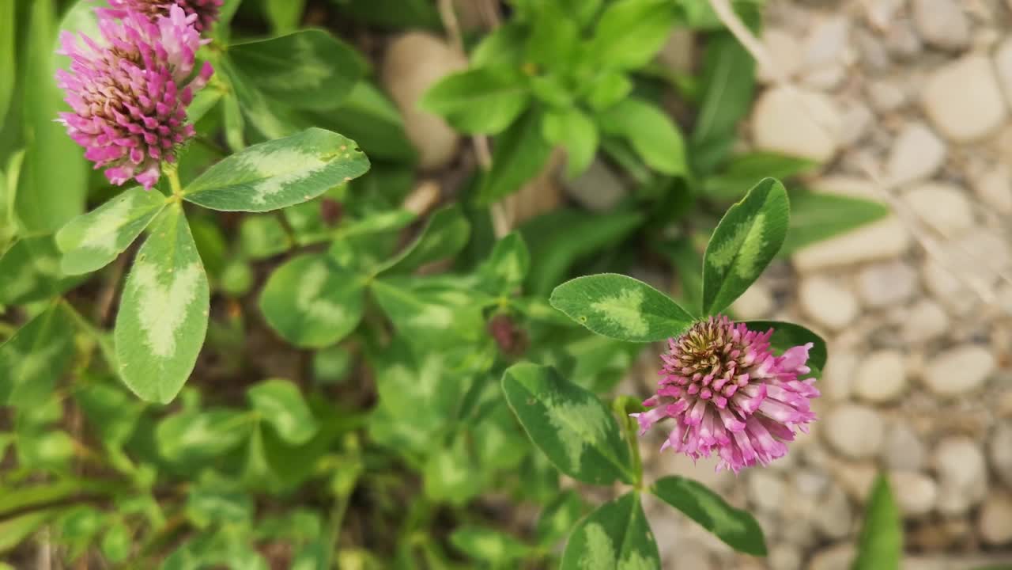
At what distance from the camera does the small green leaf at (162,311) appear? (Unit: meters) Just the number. 0.161
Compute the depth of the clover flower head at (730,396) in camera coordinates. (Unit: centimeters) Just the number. 15.9
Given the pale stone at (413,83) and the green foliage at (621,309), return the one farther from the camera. pale stone
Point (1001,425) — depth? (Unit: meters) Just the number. 0.308
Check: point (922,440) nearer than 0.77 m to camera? yes
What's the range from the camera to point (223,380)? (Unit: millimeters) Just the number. 301
